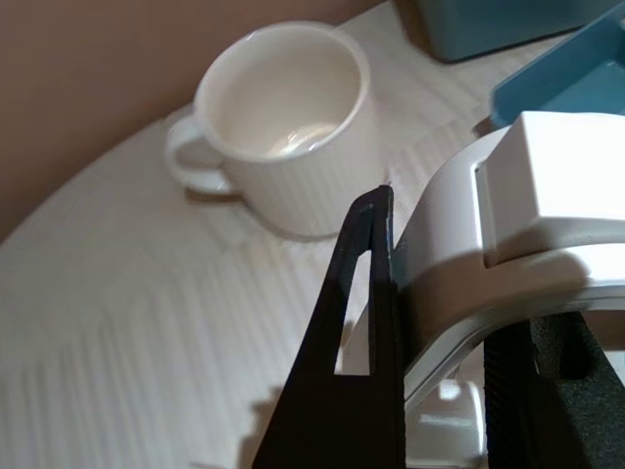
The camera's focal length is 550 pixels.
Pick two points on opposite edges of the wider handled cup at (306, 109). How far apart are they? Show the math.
Real size ≈ 11.4 cm
Edge pixels: (247, 204), (352, 38)
Size in pixels = √((352 - 247)² + (204 - 38)²) = 196 px
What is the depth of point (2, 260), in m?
0.38
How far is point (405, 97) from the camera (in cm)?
40.7
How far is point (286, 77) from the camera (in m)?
0.33
